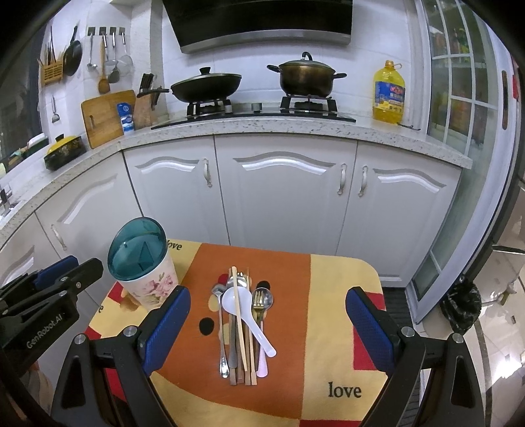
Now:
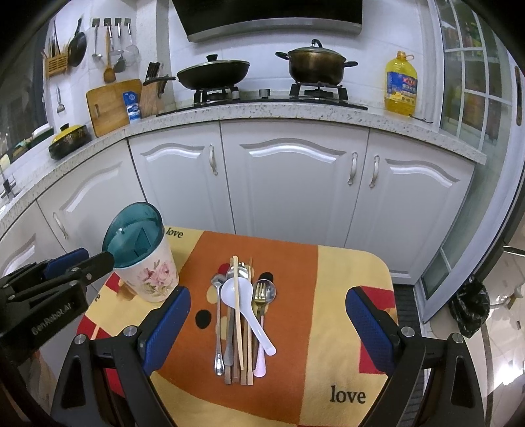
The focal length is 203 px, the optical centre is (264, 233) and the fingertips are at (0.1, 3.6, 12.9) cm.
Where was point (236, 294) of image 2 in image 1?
[236, 302]
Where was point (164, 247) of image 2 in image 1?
[167, 260]
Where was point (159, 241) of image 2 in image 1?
[164, 255]
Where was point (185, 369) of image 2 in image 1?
[192, 373]
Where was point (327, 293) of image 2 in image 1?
[319, 299]
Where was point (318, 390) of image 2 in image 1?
[315, 386]
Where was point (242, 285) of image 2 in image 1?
[242, 294]
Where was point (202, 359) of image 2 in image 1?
[207, 363]
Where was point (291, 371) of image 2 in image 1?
[289, 371]
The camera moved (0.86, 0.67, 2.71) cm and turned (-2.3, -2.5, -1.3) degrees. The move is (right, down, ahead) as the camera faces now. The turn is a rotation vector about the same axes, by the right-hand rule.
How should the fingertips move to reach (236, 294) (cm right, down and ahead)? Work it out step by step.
In image 1: (236, 302)
Lens distortion: small
Corrected for the turn = (236, 302) rotated by (2.3, 2.5, 1.3) degrees = (244, 292)
Parallax in x = 244 − 236 = 8 px, too small to triangulate
Depth by eye ≈ 30.7 cm
Right of the camera ≈ -4.4 cm
Down from the camera ≈ 9.7 cm
Offset = (right, down, depth) − fingertips = (-4.4, 9.7, 30.7) − (0.1, 3.6, 12.9) = (-4.5, 6.1, 17.8) cm
Between the fingers? no
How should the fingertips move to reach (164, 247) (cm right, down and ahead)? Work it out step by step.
In image 1: (167, 260)
Lens distortion: small
Corrected for the turn = (167, 260) rotated by (2.3, 2.5, 1.3) degrees = (178, 249)
Parallax in x = 178 − 164 = 14 px
Pixels from centre = 178 − 264 = -86 px
Depth = (focal length × move right − pixels from centre × move ahead) ÷ parallax = (203 × 0.86 − (-86) × 2.71) ÷ 14 = (174.58 − (-233.06)) ÷ 14 = 407.64 ÷ 14 = 29.1 cm
Right of the camera ≈ -15.7 cm
Down from the camera ≈ 2.3 cm
Offset = (right, down, depth) − fingertips = (-15.7, 2.3, 29.1) − (0.1, 3.6, 12.9) = (-15.8, -1.3, 16.2) cm
Between the fingers? no
